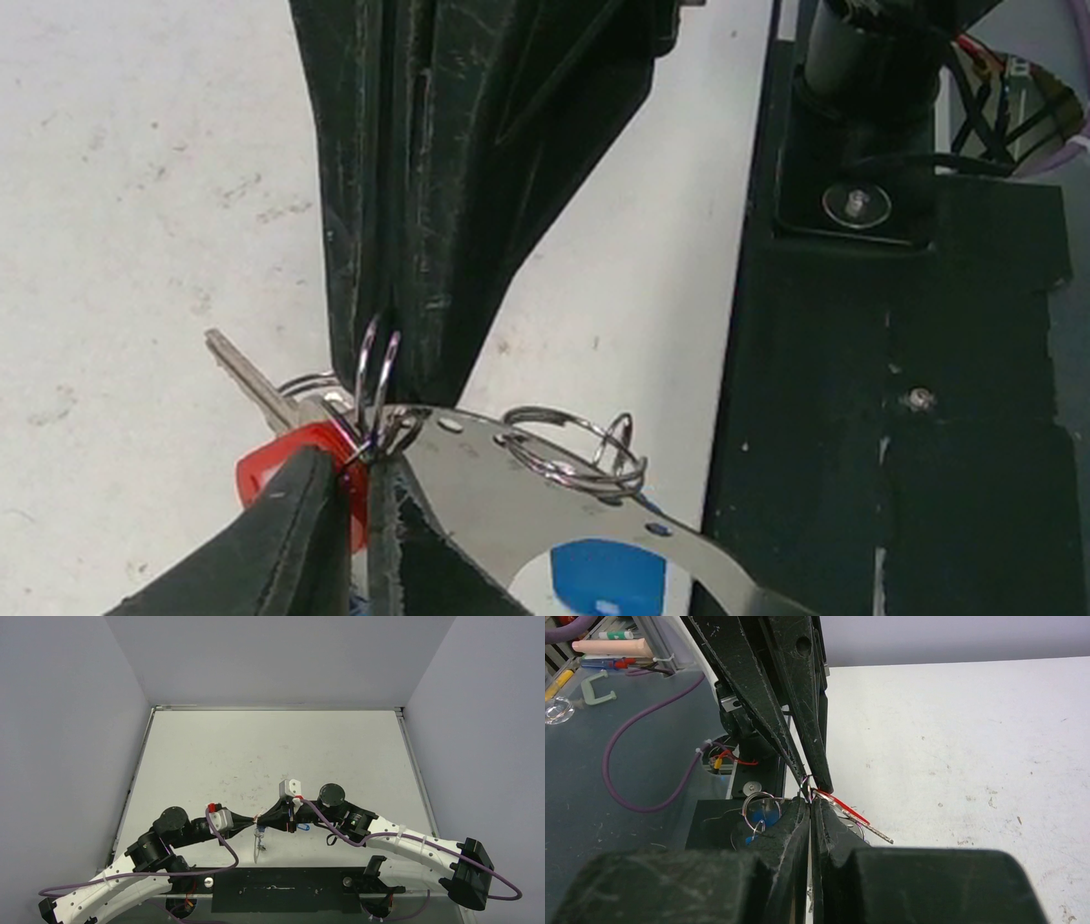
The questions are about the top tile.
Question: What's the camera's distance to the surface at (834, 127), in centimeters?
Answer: Depth: 51.3 cm.

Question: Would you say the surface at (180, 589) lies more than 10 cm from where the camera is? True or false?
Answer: False.

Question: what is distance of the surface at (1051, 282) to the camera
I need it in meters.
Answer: It's roughly 0.462 m from the lens.

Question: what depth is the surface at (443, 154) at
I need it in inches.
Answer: 5.2 in from the camera.

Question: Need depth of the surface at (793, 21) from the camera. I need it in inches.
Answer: The surface at (793, 21) sits about 22.8 in away.

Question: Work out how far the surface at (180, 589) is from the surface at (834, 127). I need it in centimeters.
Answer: Best guess: 47.7 cm.

